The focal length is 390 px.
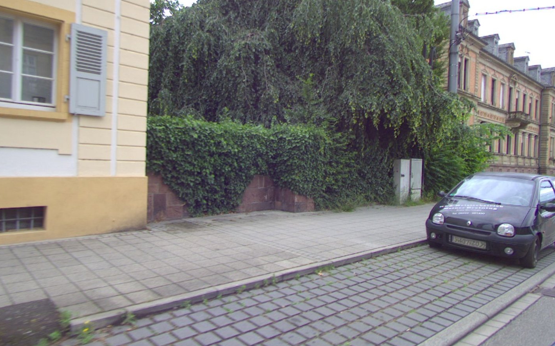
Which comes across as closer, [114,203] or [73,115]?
[73,115]

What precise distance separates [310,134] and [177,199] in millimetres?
3599

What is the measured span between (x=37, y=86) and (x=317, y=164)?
21.2ft

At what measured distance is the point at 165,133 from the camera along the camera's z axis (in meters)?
7.36

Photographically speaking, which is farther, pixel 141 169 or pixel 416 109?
pixel 416 109

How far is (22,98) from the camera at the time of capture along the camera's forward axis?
229 inches

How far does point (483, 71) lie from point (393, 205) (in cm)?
2924

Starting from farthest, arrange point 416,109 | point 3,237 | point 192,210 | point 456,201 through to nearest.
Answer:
1. point 416,109
2. point 192,210
3. point 456,201
4. point 3,237

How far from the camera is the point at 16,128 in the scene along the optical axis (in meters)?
5.19

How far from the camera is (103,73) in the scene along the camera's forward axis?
6.01m

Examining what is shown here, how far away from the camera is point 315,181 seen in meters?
10.0

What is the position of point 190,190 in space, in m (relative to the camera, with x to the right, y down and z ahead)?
(-1.82, 0.36, 8.02)

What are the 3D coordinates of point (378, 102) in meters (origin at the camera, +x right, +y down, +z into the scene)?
(2.64, -1.81, 10.63)

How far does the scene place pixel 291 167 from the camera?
9.60 m

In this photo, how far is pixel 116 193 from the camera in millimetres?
6266

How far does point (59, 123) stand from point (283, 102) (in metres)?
6.73

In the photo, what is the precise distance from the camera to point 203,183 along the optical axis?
835 centimetres

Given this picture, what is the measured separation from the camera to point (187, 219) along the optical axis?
7857mm

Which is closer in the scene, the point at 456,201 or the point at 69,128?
the point at 69,128

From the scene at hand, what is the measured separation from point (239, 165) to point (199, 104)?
11.9 ft

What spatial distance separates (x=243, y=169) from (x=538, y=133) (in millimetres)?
52479

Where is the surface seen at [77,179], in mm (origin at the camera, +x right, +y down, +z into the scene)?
(-3125, 102, 5803)

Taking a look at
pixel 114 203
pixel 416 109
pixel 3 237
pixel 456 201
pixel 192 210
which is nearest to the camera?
pixel 3 237
